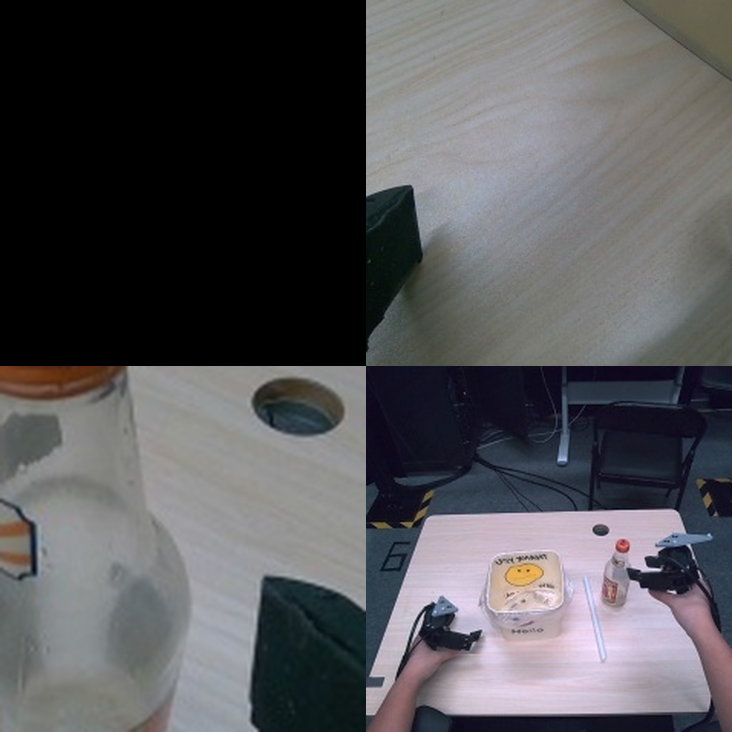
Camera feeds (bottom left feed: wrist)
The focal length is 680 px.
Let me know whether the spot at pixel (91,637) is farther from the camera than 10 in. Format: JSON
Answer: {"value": false}
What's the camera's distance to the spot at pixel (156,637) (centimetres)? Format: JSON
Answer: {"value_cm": 15.8}
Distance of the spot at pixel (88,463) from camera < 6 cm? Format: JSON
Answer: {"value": false}
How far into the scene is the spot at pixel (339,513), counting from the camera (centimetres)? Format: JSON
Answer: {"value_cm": 35.5}
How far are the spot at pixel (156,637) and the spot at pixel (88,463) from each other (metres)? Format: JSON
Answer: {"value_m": 0.055}
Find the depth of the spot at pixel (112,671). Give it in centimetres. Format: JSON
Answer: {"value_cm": 15.4}
